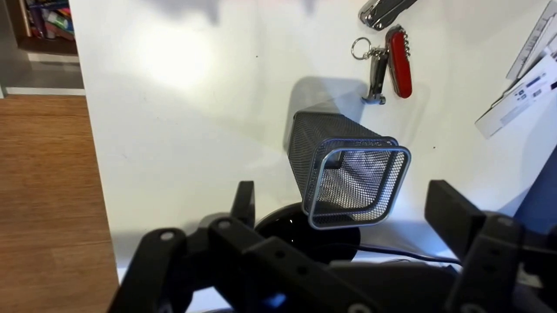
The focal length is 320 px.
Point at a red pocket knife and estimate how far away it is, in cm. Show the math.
Position in the image: (395, 38)
Opposite edges: (394, 26), (404, 97)
Span in the image = √((404 - 394)² + (97 - 26)²) = 72 px
True span ≈ 9.2 cm
Distance = focal length × true span / span in the image = 320 × 9.2 / 72 = 40.9 cm
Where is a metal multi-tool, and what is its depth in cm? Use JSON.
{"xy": [374, 14], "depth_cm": 35.8}
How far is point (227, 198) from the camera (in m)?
0.455
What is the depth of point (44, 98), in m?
1.026
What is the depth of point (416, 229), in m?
0.576
